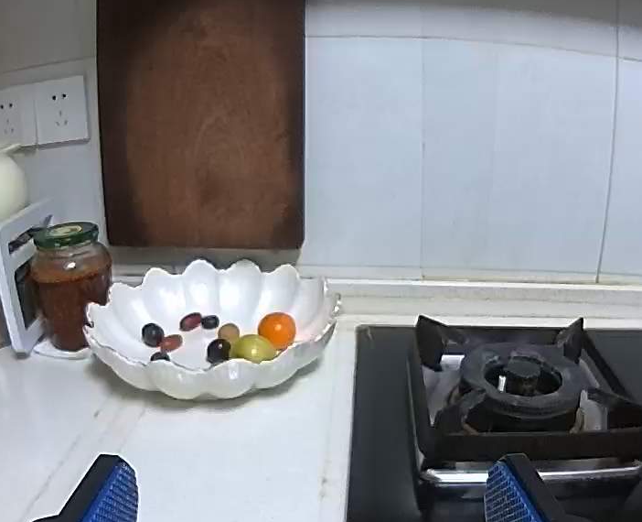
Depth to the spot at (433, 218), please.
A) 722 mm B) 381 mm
A) 722 mm
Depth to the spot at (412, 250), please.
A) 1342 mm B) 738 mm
B) 738 mm
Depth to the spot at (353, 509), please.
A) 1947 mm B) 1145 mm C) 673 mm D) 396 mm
D) 396 mm
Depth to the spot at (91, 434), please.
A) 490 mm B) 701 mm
A) 490 mm
